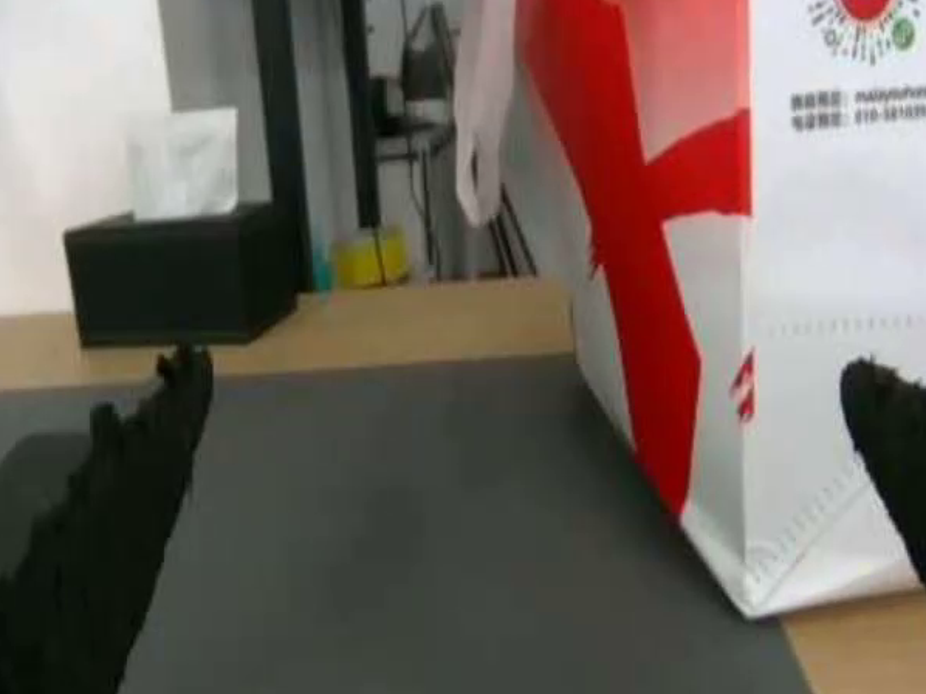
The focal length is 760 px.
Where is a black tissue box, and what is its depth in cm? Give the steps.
Location: (191, 278)
Edges: (72, 287), (296, 269)
Size in pixels = √((296 - 72)² + (287 - 269)²) = 225 px
Physical size ≈ 22.9 cm
Depth = focal length × physical size / size in pixels = 760 × 22.9 / 225 = 77.4 cm
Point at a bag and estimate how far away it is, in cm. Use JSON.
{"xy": [866, 72], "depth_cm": 29.3}
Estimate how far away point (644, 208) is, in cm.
33.2
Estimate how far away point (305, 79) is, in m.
1.188
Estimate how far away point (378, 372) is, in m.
0.654
